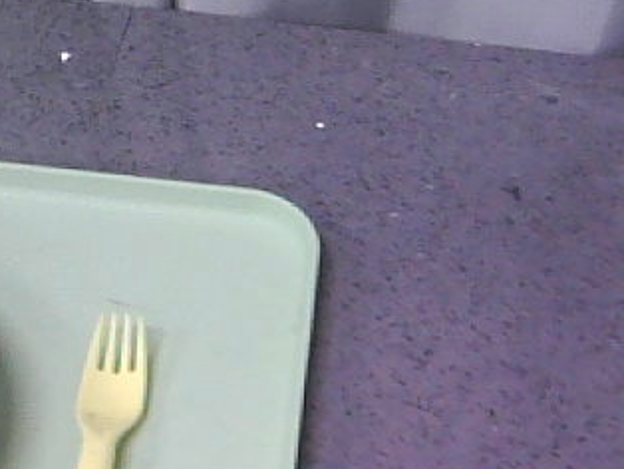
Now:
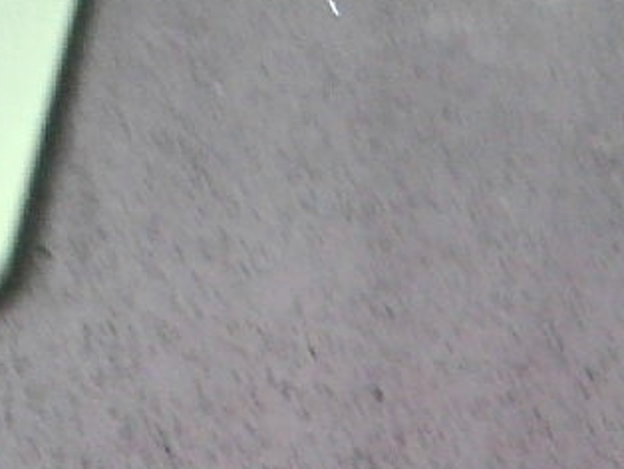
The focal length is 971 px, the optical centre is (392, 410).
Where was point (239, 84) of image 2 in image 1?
[467, 437]
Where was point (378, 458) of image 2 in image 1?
out of view
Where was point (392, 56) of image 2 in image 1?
[619, 395]
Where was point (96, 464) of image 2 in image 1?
out of view
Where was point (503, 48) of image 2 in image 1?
out of view
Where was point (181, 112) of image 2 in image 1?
out of view
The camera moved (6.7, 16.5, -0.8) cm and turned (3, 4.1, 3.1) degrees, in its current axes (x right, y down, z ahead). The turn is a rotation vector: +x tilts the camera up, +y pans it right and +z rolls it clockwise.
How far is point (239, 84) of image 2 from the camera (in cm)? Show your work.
Match in image 1: (467, 437)
Lens distortion: small
Without the rotation = (467, 437) rotated by (-3, -4.1, -3.1) degrees = (400, 486)
Shift in y = 486 - 84 = 402 px
Pixels from centre = 486 - 410 = 76 px
Depth = (focal length · move down - pixels from centre · move ahead) / shift = (971 · 16.5 - 76 · (-0.8)) / 402 = (16021.5 - (-60.8)) / 402 = 16082.3 / 402 = 40.0 cm
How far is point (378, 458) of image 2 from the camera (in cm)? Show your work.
Match in image 1: out of view, so can't triangulate
Estimated depth ≈ 29.2 cm
